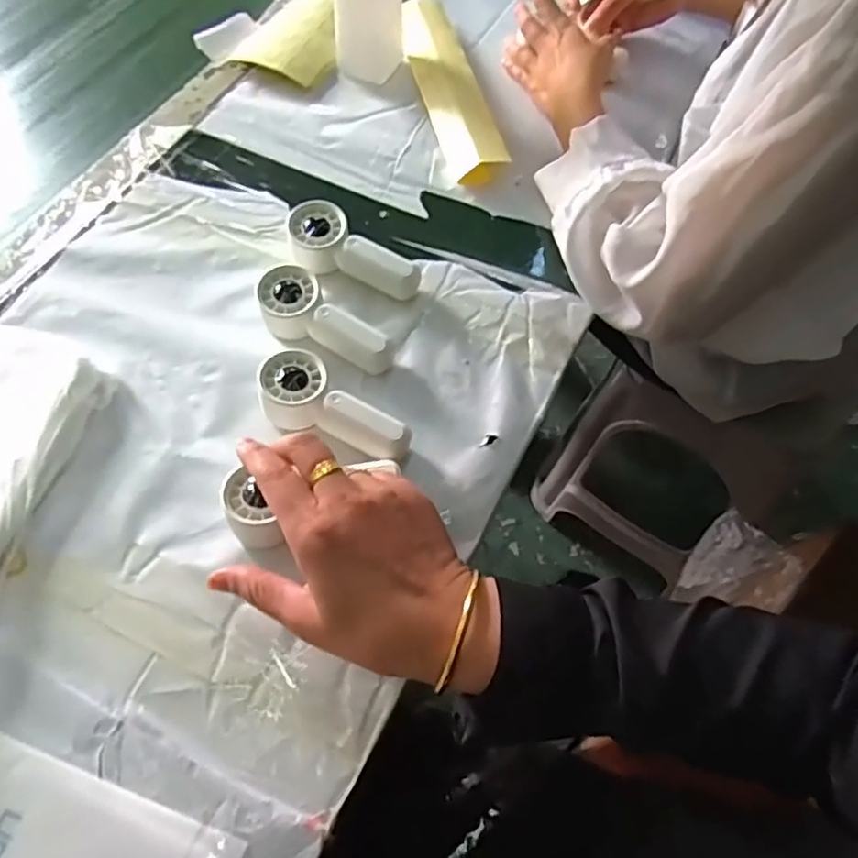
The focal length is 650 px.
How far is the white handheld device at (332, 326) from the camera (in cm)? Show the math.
Opposite edges: (263, 275), (382, 373)
True size ≈ 11.2 cm
Apparent size = √((382 − 263)² + (373 − 275)²) = 154 px
Distance = focal length × true size / apparent size = 650 × 11.2 / 154 = 47.3 cm
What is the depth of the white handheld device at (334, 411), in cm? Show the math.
Opposite edges: (266, 358), (399, 461)
True size ≈ 11.5 cm
Apparent size = √((399 − 266)² + (461 − 358)²) = 168 px
Distance = focal length × true size / apparent size = 650 × 11.5 / 168 = 44.5 cm
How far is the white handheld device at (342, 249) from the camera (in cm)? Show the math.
Opposite edges: (291, 209), (412, 298)
True size ≈ 11.7 cm
Apparent size = √((412 − 291)² + (298 − 209)²) = 150 px
Distance = focal length × true size / apparent size = 650 × 11.7 / 150 = 50.7 cm
